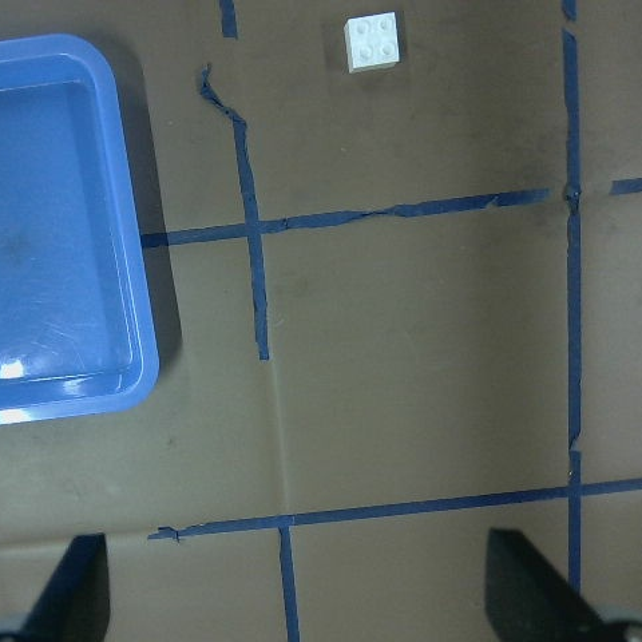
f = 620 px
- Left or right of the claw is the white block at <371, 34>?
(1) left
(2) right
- (2) right
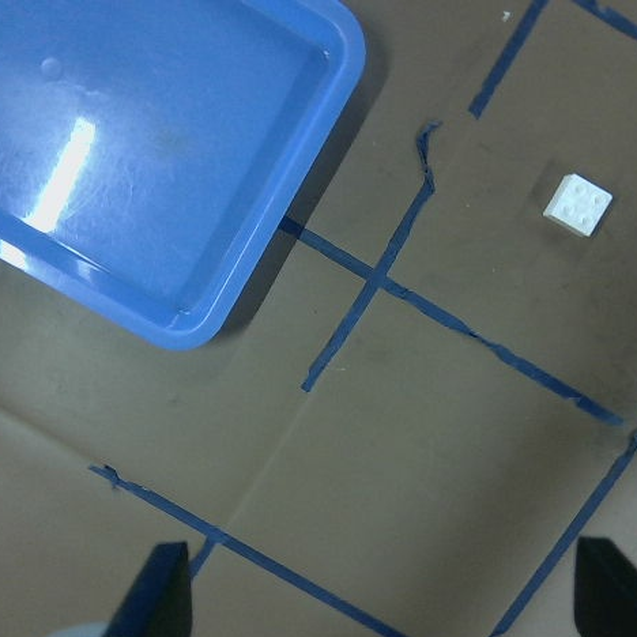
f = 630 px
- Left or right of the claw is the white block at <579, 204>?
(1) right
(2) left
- (1) right
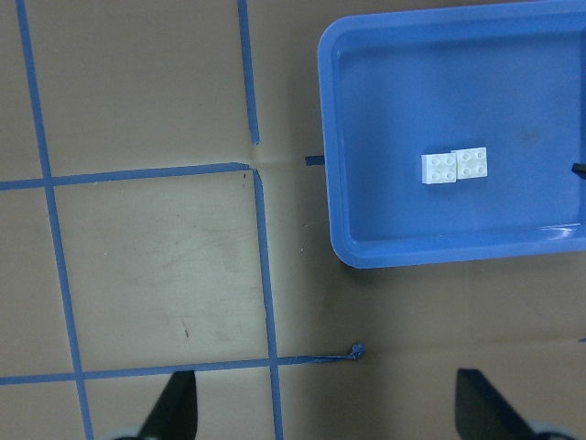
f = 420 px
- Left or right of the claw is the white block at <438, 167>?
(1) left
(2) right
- (2) right
